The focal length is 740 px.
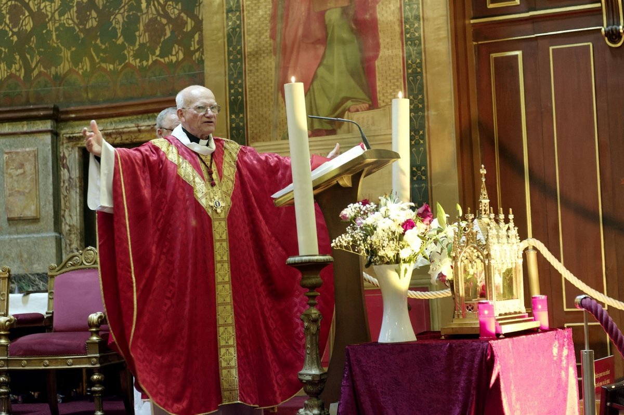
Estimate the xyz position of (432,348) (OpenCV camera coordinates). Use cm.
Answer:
(40, 47, 247)

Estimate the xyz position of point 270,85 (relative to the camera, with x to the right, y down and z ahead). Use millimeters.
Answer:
(-325, -946, 5742)

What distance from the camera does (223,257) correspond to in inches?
146

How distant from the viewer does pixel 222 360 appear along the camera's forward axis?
141 inches

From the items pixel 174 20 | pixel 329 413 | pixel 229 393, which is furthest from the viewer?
pixel 174 20

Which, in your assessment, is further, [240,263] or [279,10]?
[279,10]

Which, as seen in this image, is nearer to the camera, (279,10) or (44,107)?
(279,10)

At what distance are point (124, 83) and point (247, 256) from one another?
3.98 m

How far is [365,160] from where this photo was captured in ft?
9.34

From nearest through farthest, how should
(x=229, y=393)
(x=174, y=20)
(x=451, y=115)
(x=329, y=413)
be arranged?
(x=329, y=413) → (x=229, y=393) → (x=451, y=115) → (x=174, y=20)

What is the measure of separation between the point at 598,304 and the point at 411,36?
3.15 meters

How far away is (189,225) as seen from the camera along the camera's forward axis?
3.65 m

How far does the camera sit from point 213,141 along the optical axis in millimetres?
3959

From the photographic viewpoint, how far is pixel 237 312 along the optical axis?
367 centimetres

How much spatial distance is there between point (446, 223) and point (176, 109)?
1909mm

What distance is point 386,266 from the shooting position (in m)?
2.71

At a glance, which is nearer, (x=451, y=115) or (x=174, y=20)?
(x=451, y=115)

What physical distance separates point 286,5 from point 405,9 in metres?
0.94

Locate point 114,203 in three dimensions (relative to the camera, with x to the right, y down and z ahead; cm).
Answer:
(-93, -2, 347)

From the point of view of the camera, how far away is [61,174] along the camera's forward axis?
725 centimetres

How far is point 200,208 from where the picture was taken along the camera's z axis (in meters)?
3.71

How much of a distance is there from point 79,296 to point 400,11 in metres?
3.06

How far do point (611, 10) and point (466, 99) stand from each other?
121cm
